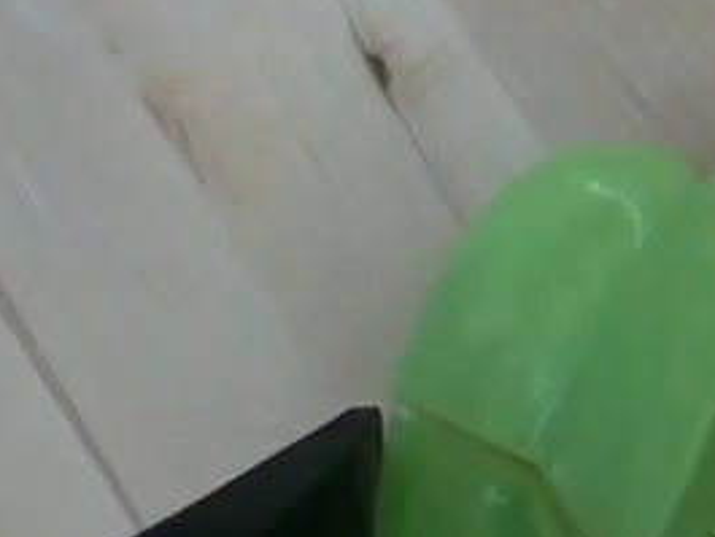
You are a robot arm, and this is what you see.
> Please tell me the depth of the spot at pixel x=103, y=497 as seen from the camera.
15.0cm.
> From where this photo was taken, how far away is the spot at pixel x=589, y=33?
The depth is 10.7cm.
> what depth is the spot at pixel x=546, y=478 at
Roughly 8.8cm from the viewpoint.
